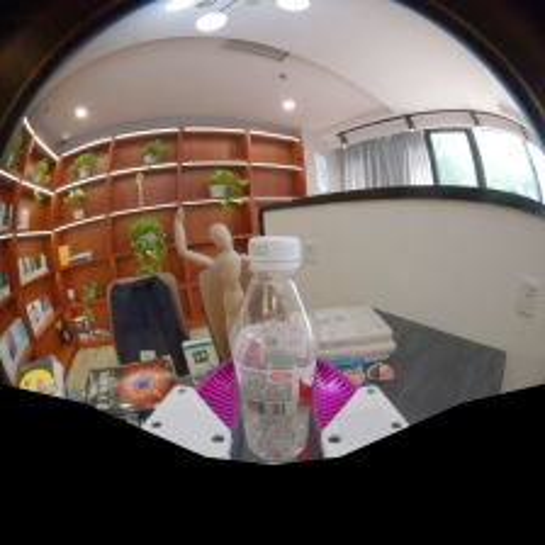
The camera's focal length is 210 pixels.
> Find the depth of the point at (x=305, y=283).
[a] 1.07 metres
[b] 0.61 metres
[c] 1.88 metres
[a]
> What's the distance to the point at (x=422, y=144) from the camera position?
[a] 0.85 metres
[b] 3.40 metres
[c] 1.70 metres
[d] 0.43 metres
[c]
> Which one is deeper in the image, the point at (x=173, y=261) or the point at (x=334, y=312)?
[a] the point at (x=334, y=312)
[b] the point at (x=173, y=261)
[b]
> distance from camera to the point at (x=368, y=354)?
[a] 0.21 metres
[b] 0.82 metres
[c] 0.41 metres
[c]
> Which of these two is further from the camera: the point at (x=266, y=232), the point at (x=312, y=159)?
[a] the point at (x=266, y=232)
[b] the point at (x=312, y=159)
[b]
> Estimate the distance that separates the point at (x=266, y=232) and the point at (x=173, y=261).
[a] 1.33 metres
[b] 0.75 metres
[a]
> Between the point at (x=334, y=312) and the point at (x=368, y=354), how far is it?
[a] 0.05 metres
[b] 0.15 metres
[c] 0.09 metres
[b]
